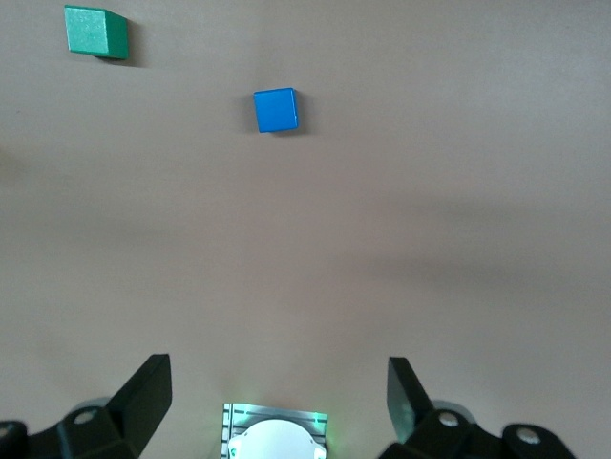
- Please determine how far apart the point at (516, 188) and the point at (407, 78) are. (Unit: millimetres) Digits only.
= 228
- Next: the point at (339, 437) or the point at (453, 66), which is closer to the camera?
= point at (453, 66)
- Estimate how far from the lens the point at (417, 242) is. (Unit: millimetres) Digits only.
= 565
